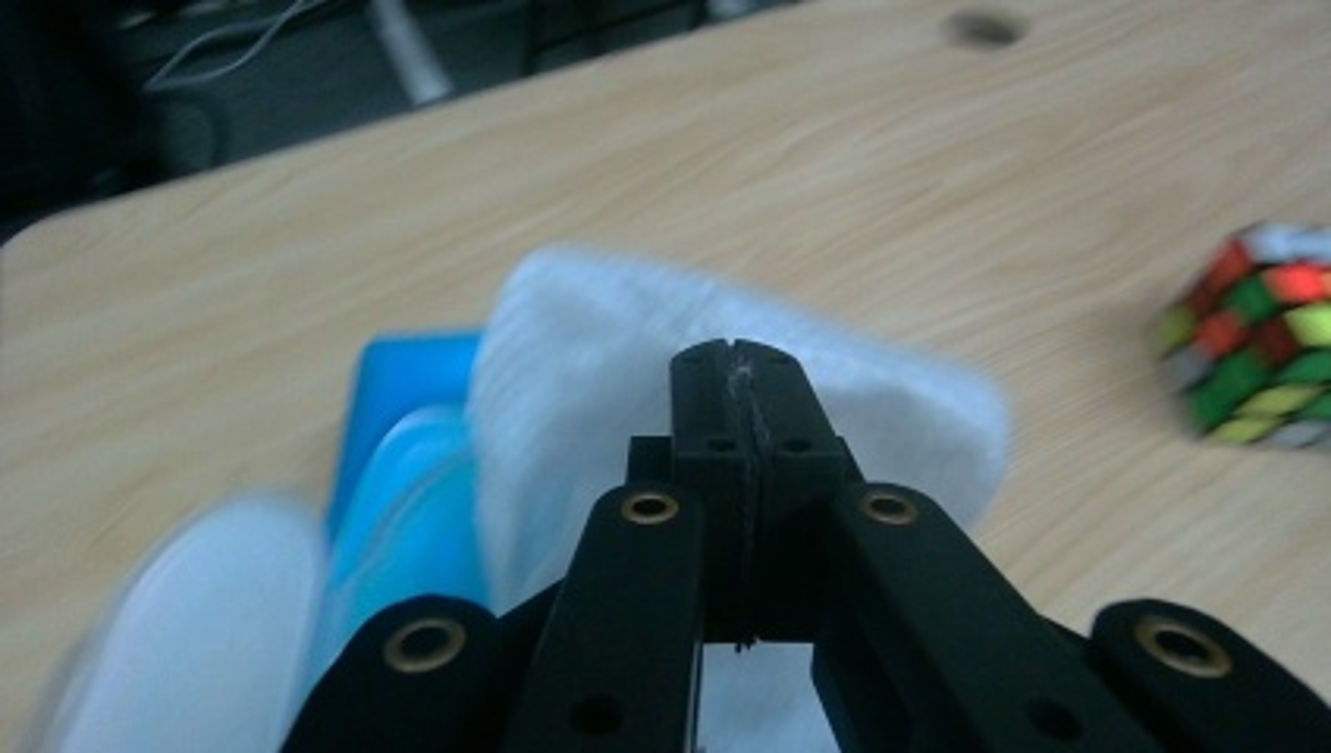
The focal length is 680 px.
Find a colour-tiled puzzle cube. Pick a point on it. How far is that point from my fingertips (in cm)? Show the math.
Where the fingertips would meet: at (723, 422), depth: about 11.4 cm
Colour-tiled puzzle cube: at (1244, 331), depth: about 23.3 cm
Forward = object depth - fingertip depth = 23.3 - 11.4 = 11.9 cm
Right of the fingertips: about 19.0 cm
Down from the fingertips: about -2.4 cm
Total distance = sqrt(forward^2 + right^2 + down^2) = sqrt(11.9^2 + 19.0^2 + (-2.4)^2) = 22.5 cm
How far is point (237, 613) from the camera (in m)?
0.158
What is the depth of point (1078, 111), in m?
0.378
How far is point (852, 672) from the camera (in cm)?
7.2
